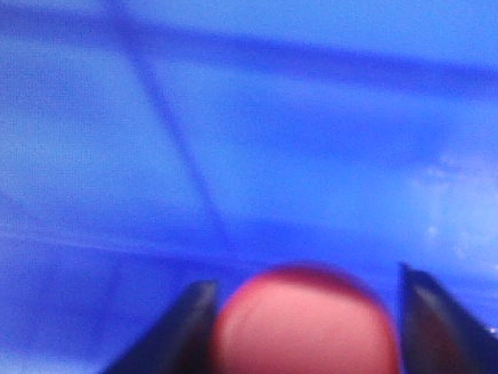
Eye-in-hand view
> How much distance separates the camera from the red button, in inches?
4.1
